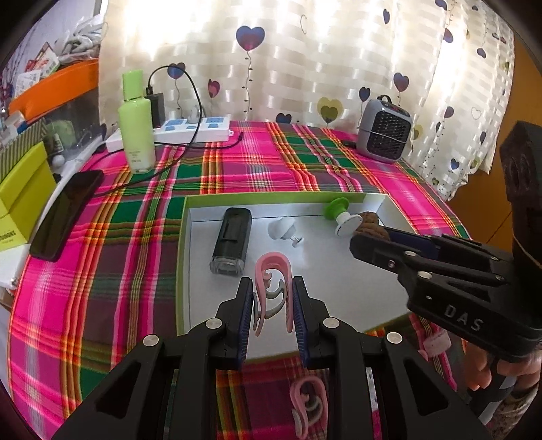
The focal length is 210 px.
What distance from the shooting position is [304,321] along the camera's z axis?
0.081 metres

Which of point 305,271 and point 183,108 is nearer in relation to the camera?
point 305,271

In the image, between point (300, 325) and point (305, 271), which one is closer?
point (300, 325)

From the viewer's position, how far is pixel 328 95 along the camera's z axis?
0.454m

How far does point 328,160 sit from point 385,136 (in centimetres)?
14.6

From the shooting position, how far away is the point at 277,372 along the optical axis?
4.93 inches

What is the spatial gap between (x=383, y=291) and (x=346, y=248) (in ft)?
0.203

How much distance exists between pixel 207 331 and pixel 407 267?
0.343ft

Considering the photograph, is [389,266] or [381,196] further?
[381,196]

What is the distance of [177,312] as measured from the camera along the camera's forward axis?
11.1 cm

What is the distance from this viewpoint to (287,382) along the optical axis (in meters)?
0.120

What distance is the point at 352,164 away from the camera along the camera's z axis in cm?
36.0

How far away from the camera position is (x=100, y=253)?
16.4cm

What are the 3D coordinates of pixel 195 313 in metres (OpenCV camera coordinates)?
(-0.058, 0.065, 0.145)

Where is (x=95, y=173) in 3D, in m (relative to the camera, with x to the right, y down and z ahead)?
(-0.266, -0.087, 0.223)

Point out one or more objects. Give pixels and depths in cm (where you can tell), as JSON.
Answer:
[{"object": "grey heater", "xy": [384, 135], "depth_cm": 34.7}, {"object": "green-and-white spool", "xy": [340, 213], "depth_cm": 21.2}, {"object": "pink hair clip", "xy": [276, 271]}, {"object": "green bottle", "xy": [137, 122], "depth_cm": 20.4}, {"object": "small white knob", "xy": [281, 228], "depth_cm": 19.7}, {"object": "plaid tablecloth", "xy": [254, 162], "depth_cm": 30.6}]

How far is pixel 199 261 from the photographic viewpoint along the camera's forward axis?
177mm

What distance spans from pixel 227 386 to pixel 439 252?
0.180 m
